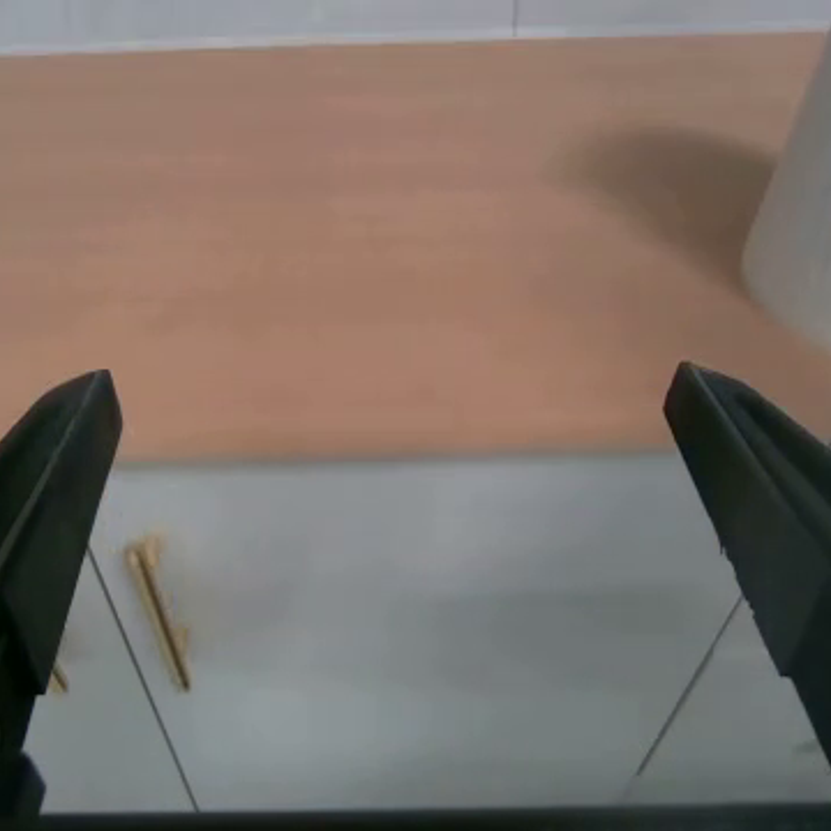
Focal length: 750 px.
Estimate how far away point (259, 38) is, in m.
0.801
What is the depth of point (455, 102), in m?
0.693
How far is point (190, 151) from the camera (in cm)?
60.5
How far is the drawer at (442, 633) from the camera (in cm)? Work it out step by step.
Real span ≈ 39.6 cm
Opposite edges: (135, 642), (716, 626)
Span in pixels = √((716 - 135)² + (642 - 626)²) = 581 px
Distance = focal length × real span / span in pixels = 750 × 39.6 / 581 = 51.1 cm
